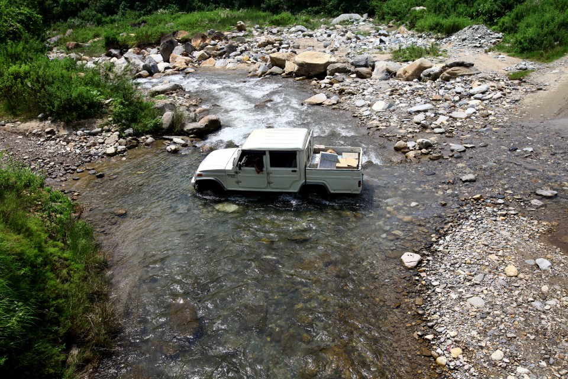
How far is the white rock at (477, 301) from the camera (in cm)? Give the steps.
Edge pixels: (468, 298), (484, 305)
Physical size ~ 32.5 cm
Size in pixels = sqrt((484 - 468)**2 + (305 - 298)**2) = 17 px
Focal length ~ 370 px
Distance = focal length * physical size / size in pixels = 370 * 32.5 / 17 = 707.4 cm
